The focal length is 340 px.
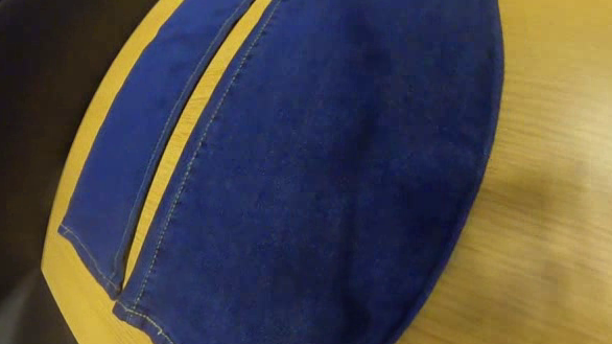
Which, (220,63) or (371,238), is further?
(220,63)

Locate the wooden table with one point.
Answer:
(610, 220)

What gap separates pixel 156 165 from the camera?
260 millimetres

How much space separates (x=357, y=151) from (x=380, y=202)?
3.1 centimetres

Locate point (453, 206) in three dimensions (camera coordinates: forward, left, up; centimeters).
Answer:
(11.8, -5.6, -1.2)

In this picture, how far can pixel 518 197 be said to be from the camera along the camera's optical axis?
106 mm

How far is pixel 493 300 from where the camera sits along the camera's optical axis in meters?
0.10

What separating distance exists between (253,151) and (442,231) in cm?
11.6

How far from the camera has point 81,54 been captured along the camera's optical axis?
1.373ft

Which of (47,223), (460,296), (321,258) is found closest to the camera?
(460,296)

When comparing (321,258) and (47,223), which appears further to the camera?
(47,223)

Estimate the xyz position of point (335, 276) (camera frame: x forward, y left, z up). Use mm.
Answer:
(133, -13, -49)

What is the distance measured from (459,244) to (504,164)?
4.0cm

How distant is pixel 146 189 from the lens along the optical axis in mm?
256

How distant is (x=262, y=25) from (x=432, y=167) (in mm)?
187

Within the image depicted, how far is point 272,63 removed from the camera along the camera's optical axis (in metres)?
0.21

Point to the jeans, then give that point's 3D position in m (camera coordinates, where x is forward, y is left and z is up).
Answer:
[307, 178], at (0.163, -0.001, -0.003)

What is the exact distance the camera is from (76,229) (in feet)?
1.09

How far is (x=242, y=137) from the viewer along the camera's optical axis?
19.9 centimetres
